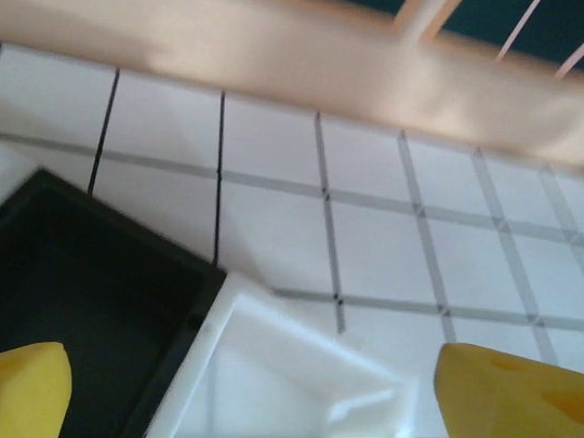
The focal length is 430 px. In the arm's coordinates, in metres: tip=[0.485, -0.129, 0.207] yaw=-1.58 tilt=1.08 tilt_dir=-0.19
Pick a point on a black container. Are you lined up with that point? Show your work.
Black container: at (57, 267)
Spot straight below the gripper: (165, 429)
Error right in the picture ≈ -0.071 m
Error up in the picture ≈ 0.102 m
Picture right, in the arm's axes = (cos(yaw), sin(yaw)) = (cos(-1.58), sin(-1.58)) = (-0.009, -1.000)
Picture up, in the arm's axes = (-sin(yaw), cos(yaw)) = (1.000, -0.009)
Move = error right × picture right + error up × picture up = -0.071 × (-0.009, -1.000) + 0.102 × (1.000, -0.009) = (0.103, 0.070) m
Goal = tip + move = (0.485, -0.129) + (0.103, 0.070) = (0.588, -0.059) m
Length of the move = √(0.103² + 0.070²) = 0.125 m
Lined up (within 0.02 m)? 0.125 ≥ 0.02, so no
